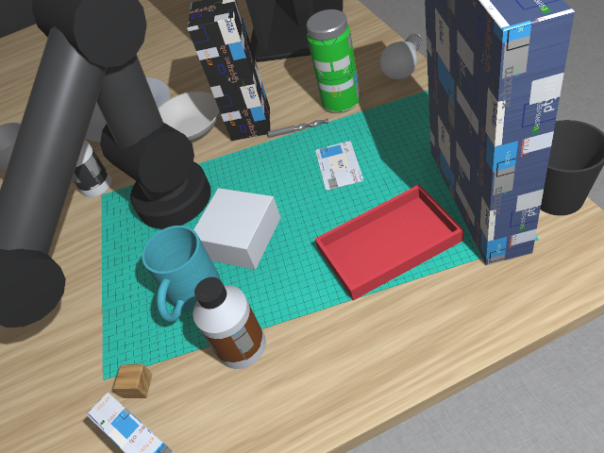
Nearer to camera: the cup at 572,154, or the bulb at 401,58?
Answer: The cup.
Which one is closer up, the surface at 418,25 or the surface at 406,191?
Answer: The surface at 406,191.
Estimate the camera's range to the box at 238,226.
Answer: Roughly 726 mm.
